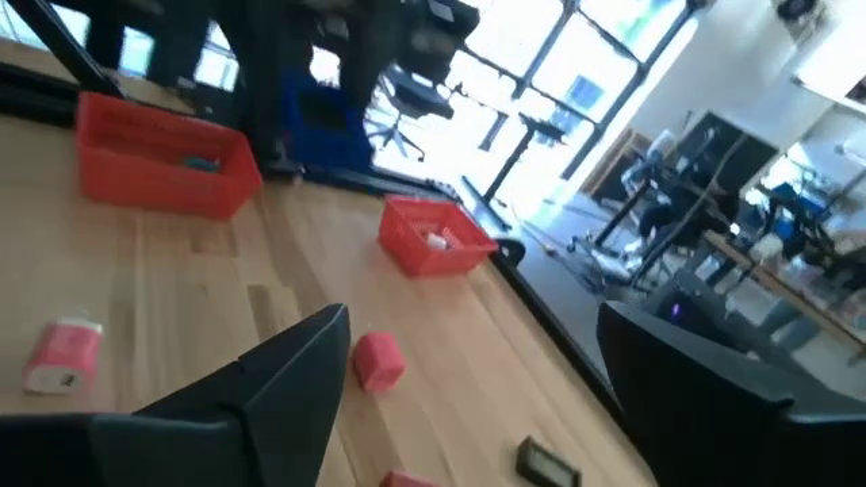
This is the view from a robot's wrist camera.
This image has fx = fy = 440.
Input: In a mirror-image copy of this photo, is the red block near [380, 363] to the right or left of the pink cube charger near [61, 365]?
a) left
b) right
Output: a
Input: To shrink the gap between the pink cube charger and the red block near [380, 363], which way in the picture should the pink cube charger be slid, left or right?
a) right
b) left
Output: a
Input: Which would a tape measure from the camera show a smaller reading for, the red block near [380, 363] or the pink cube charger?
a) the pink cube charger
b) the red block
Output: a
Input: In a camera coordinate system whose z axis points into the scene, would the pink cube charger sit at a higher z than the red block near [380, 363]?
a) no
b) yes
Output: a
